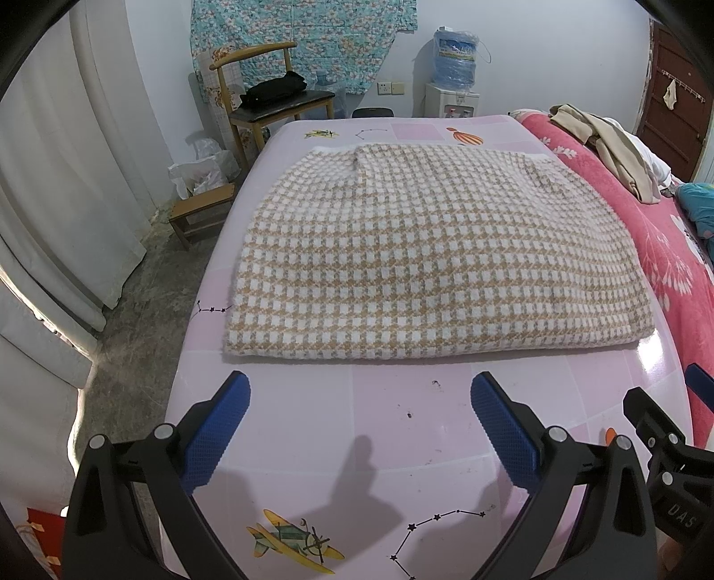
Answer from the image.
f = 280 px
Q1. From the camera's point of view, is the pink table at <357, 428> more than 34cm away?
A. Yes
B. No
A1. B

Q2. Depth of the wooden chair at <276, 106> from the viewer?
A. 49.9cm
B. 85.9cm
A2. B

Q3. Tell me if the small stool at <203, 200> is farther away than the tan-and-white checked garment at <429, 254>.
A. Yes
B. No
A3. A

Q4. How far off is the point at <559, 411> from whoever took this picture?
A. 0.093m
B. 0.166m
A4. B

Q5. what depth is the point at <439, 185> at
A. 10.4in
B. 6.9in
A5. A

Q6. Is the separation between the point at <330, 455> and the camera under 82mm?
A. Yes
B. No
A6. B

